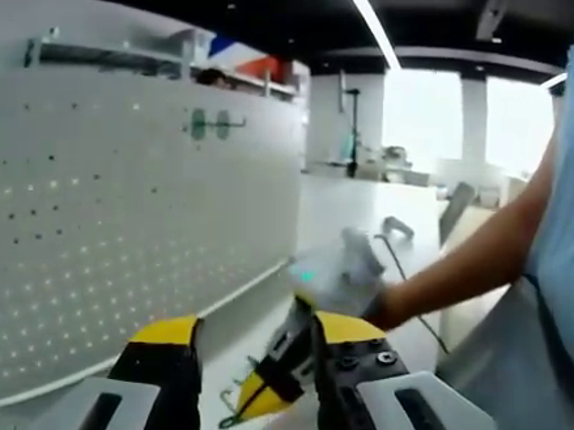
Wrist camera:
Question: From the camera's point of view, which is nearer: pixel [106, 370] or pixel [383, 64]?
A: pixel [383, 64]
B: pixel [106, 370]
Answer: B: pixel [106, 370]

Question: nearer the camera? pixel [127, 313] or pixel [13, 212]
A: pixel [127, 313]
B: pixel [13, 212]
Answer: B: pixel [13, 212]

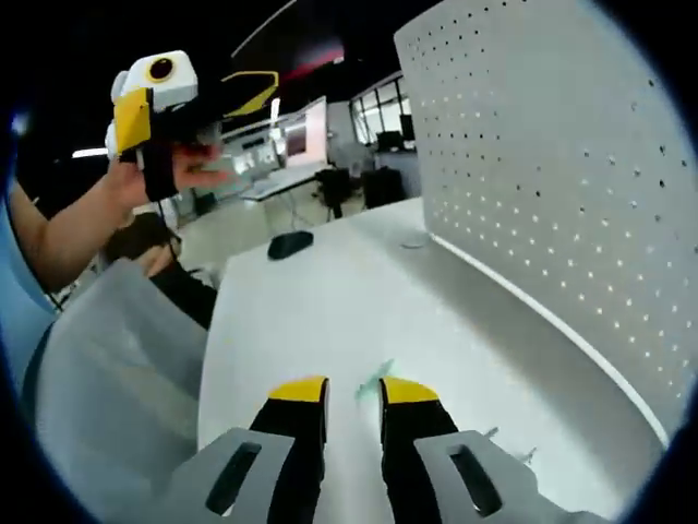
Question: From the camera's point of view, which is nearer: pixel [518, 319] or pixel [264, 275]?
A: pixel [518, 319]
B: pixel [264, 275]
Answer: A: pixel [518, 319]

Question: nearer the camera? pixel [251, 391] or pixel [259, 332]
A: pixel [259, 332]
B: pixel [251, 391]
Answer: B: pixel [251, 391]

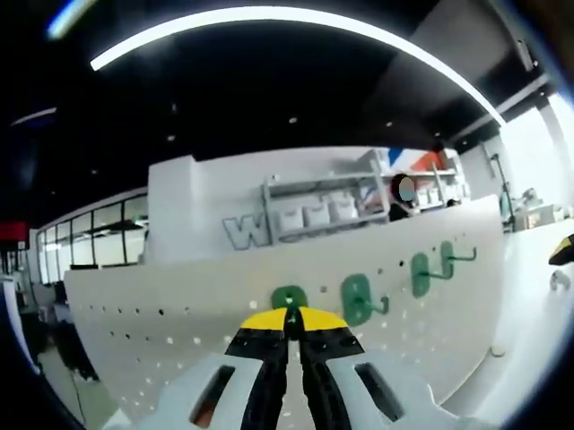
Question: From the camera's point of view, which is nearer: pixel [139, 233] or pixel [164, 290]?
A: pixel [139, 233]
B: pixel [164, 290]
Answer: B: pixel [164, 290]

Question: nearer the camera? pixel [408, 186] or pixel [439, 260]
A: pixel [439, 260]
B: pixel [408, 186]
Answer: A: pixel [439, 260]

